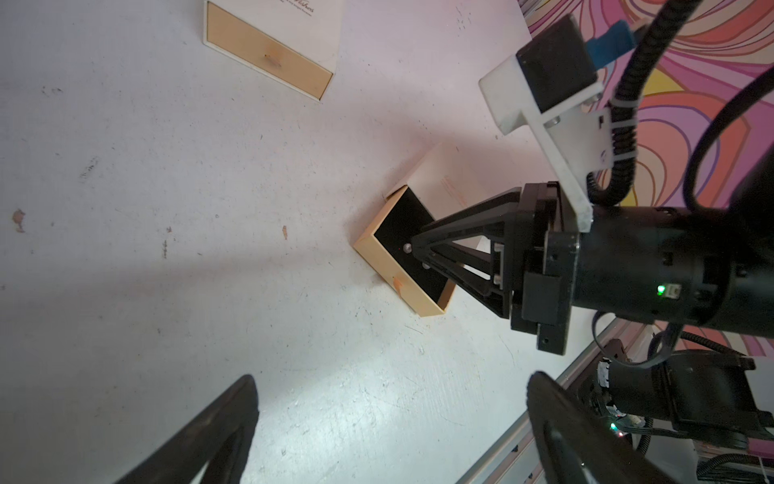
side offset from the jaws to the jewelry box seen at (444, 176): right by 55 mm
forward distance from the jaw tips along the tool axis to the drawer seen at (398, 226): 142 mm
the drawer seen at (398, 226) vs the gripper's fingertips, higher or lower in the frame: higher
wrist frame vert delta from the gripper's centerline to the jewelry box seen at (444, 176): up by 18 mm
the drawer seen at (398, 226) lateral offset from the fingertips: right by 8 mm
